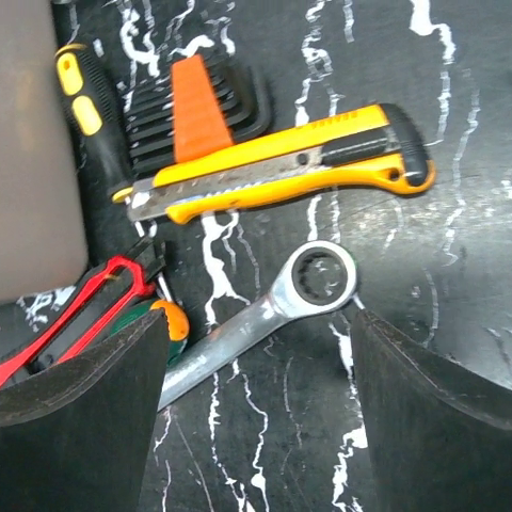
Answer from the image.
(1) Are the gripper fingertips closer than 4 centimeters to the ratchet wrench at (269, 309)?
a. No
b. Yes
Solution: a.
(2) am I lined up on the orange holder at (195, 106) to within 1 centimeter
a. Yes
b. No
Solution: b.
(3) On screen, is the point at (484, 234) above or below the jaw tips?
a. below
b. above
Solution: b.
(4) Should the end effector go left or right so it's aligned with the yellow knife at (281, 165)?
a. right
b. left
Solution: a.
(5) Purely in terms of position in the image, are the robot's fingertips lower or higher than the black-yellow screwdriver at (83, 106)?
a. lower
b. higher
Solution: a.
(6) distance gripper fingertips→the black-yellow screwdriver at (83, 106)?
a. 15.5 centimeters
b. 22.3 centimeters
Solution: a.
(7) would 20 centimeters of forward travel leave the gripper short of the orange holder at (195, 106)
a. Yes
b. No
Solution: b.
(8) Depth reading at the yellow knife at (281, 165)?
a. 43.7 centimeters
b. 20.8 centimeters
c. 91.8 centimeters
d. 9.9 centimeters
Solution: b.
